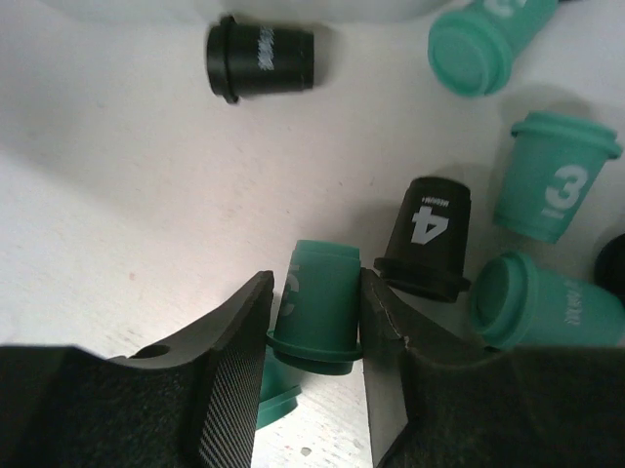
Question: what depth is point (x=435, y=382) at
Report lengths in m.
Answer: approx. 0.051 metres

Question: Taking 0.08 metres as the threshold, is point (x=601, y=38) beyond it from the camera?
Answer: yes

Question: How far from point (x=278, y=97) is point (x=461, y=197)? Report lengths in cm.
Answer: approx. 9.7 centimetres

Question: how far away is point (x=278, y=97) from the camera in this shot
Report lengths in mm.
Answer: approx. 183 millimetres

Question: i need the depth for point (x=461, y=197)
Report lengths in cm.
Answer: approx. 14.2 centimetres

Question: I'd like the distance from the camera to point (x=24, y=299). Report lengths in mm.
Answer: approx. 209 millimetres

